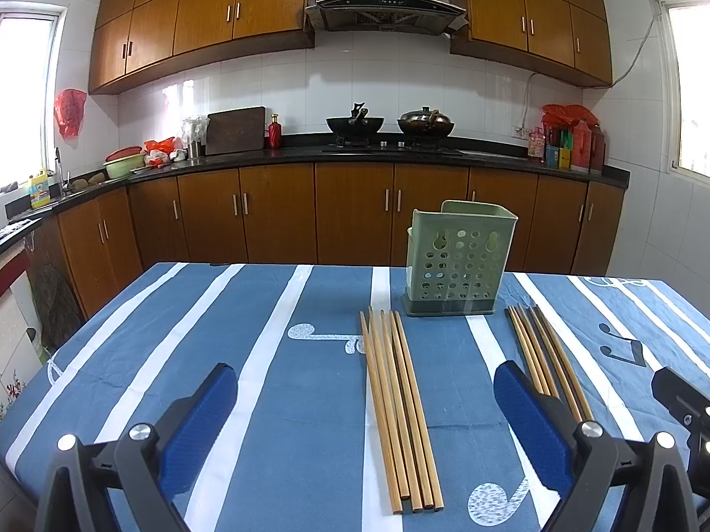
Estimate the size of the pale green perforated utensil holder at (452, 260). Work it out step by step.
Real size ≈ 16.1 cm
Edge pixels: (457, 315), (464, 200)
Apparent size = √((464 - 457)² + (315 - 200)²) = 115 px
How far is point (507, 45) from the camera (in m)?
1.264
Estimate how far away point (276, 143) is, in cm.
177.4
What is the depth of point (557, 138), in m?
1.713
